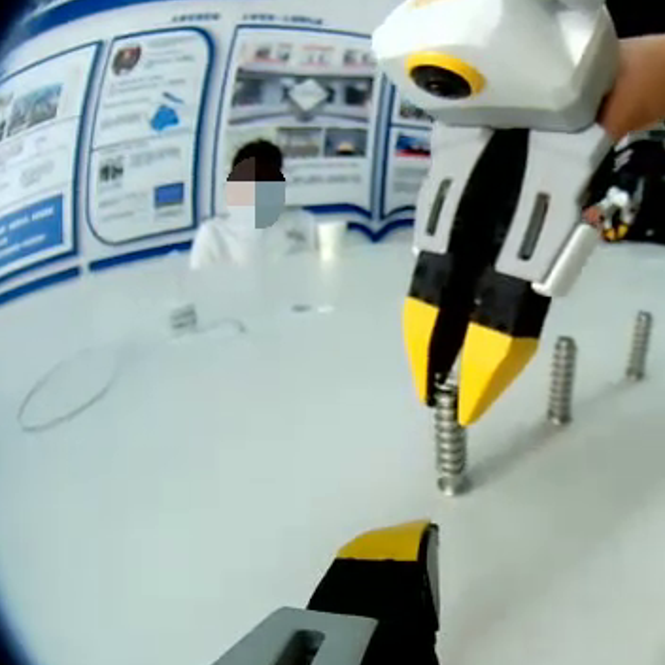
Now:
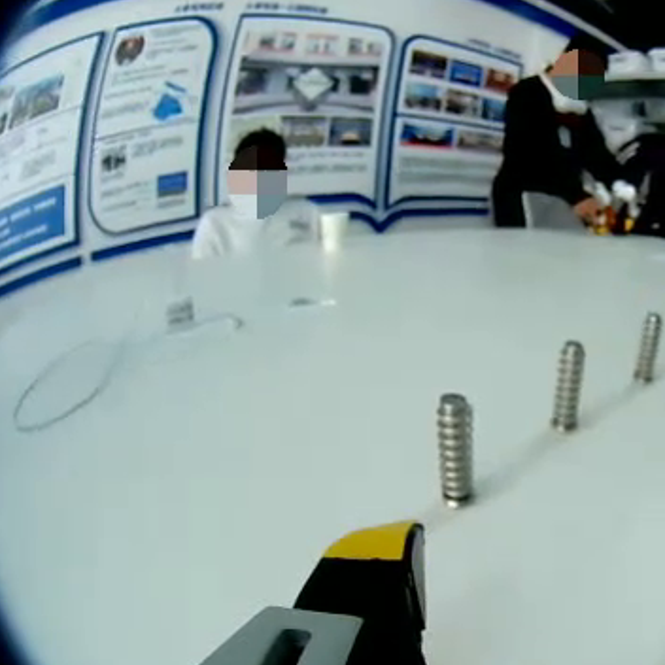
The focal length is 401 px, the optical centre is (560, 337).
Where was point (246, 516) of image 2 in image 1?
[248, 508]
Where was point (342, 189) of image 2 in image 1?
[338, 200]
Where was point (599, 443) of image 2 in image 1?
[593, 435]
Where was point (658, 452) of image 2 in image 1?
[650, 444]
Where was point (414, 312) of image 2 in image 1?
hidden
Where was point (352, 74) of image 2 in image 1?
[347, 85]
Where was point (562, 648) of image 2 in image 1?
[556, 629]
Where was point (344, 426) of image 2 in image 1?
[344, 423]
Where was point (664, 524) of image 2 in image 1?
[655, 511]
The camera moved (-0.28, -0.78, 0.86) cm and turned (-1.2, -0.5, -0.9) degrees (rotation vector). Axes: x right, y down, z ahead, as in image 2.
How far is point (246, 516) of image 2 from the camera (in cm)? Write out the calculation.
Same point in image 1: (248, 508)
Lens distortion: too large to triangulate
Depth by eye ≈ 13.6 cm
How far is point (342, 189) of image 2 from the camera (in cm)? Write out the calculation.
Same point in image 1: (338, 200)
Lens distortion: too large to triangulate
Depth by eye ≈ 186.3 cm
